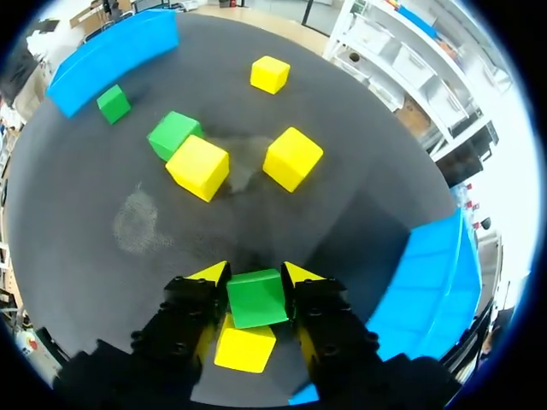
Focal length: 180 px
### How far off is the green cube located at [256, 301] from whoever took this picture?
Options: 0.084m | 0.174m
0.084m

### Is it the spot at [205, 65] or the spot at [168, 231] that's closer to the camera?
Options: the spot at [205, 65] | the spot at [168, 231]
the spot at [168, 231]

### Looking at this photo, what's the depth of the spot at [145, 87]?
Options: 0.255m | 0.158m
0.158m

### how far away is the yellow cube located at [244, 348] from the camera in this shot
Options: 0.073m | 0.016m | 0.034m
0.073m

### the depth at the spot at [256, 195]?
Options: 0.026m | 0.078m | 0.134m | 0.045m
0.134m

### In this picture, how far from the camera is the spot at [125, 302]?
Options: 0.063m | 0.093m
0.093m

